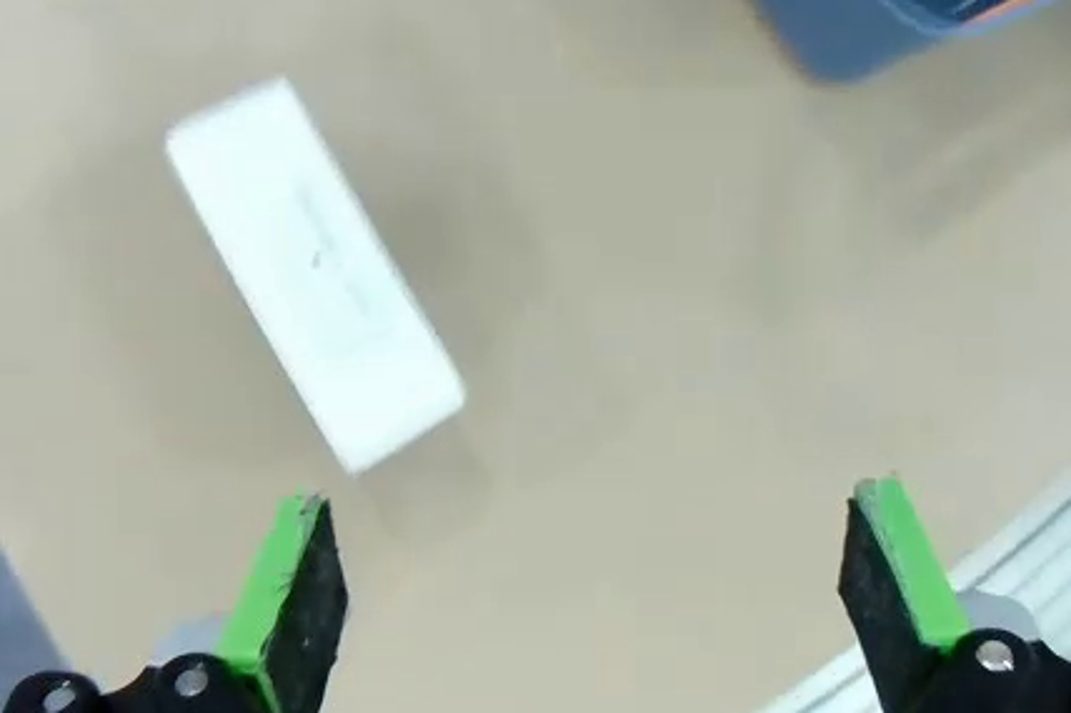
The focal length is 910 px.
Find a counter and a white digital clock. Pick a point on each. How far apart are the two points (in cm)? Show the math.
Counter: at (621, 306), depth ≈ 38.7 cm
White digital clock: at (316, 273), depth ≈ 28.8 cm
Gap in the image plane ≈ 10.4 cm
Depth gap = 38.7 − 28.8 = 9.9 cm
Total distance = √(gap in the image plane² + depth gap²) = √(10.4² + 9.9²) = 14.4 cm
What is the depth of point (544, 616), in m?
0.36
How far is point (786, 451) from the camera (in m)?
0.40
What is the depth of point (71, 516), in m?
0.32
